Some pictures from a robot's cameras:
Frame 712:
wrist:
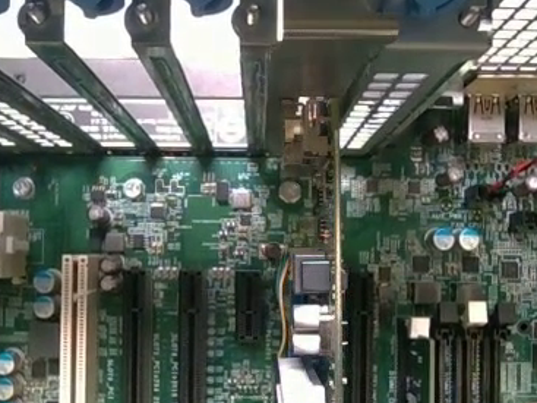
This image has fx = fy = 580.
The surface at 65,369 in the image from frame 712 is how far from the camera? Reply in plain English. 0.199 metres.
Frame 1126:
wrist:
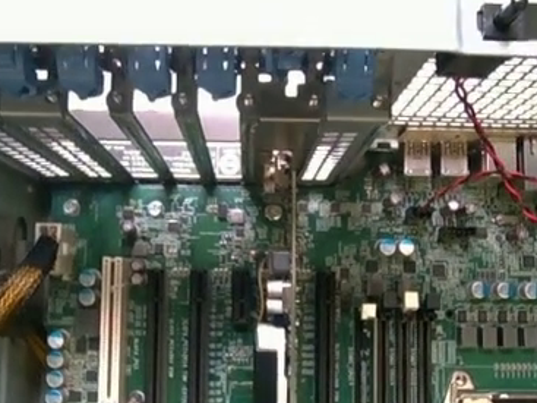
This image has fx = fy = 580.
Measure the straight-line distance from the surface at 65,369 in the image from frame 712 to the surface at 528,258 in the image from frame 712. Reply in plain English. It's about 0.175 metres.
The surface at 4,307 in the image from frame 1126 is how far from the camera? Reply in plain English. It's roughly 0.210 metres from the lens.
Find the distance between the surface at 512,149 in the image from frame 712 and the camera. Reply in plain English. Maybe 0.220 metres.
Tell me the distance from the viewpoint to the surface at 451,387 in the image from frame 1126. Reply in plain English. 0.277 metres from the camera.
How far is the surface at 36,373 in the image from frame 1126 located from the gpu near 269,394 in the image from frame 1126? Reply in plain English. Approximately 0.133 metres.
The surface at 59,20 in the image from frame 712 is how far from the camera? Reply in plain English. 0.111 metres, roughly.
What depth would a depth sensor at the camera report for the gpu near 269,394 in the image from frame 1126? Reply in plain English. Roughly 0.203 metres from the viewpoint.
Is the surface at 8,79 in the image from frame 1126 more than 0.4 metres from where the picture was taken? No.
